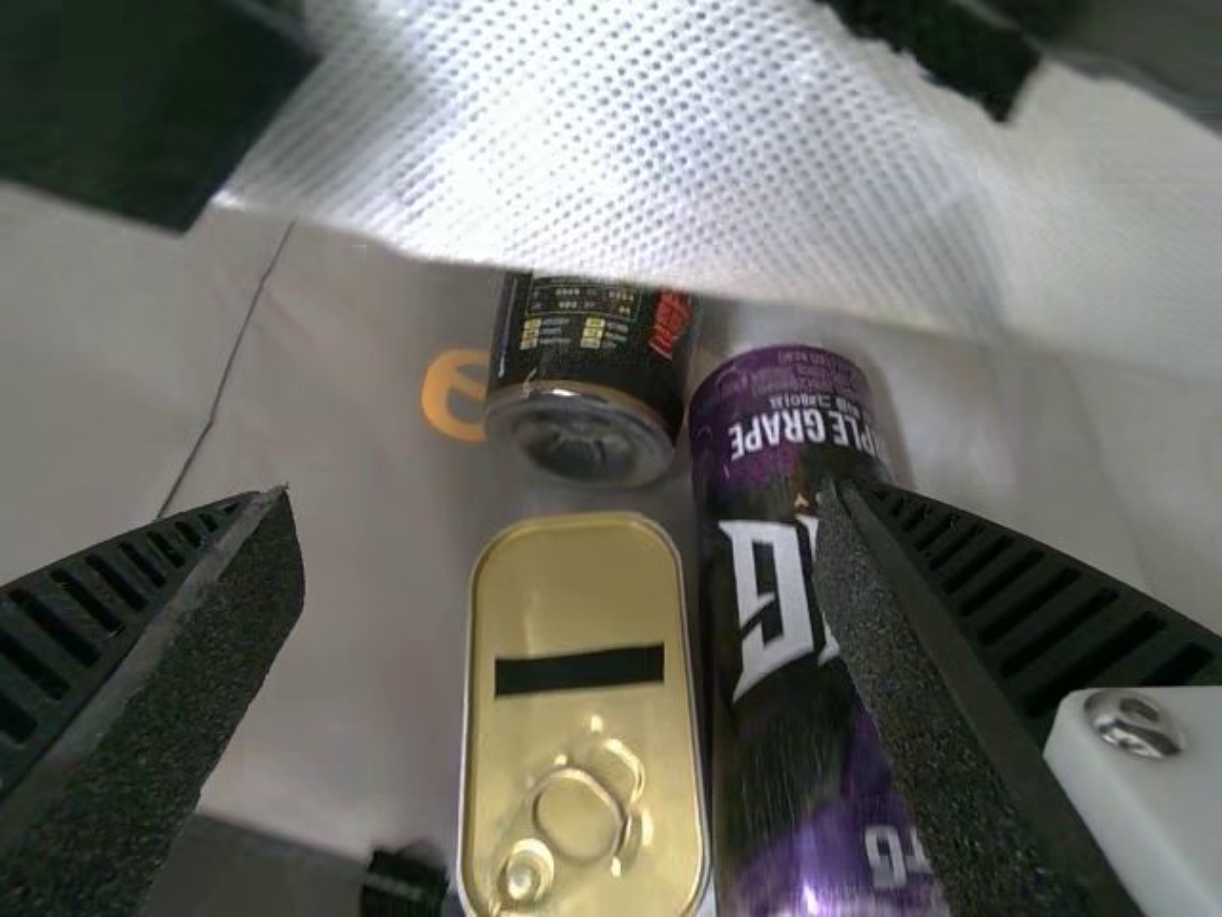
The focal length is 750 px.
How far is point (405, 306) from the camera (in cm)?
26.9
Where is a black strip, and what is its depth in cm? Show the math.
Position in the image: (617, 667)
Opposite edges: (495, 679), (663, 662)
Size in pixels = √((663 - 495)² + (679 - 662)²) = 169 px
Physical size ≈ 4.2 cm
Depth = focal length · physical size / size in pixels = 750 · 4.2 / 169 = 18.6 cm
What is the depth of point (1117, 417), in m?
0.247
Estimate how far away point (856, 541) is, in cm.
10.0
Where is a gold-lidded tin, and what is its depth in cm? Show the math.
Position in the image: (583, 801)
Opposite edges: (466, 714), (694, 714)
Size in pixels = 694 - 466 = 228 px
Physical size ≈ 5.5 cm
Depth = focal length · physical size / size in pixels = 750 · 5.5 / 228 = 18.1 cm
